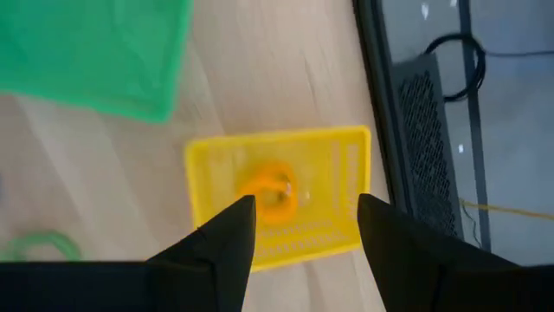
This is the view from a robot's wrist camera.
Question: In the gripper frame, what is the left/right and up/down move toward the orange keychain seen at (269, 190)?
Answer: Left: 0.8 inches and down: 2.8 inches.

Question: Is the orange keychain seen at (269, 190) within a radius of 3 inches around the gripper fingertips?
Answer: No.

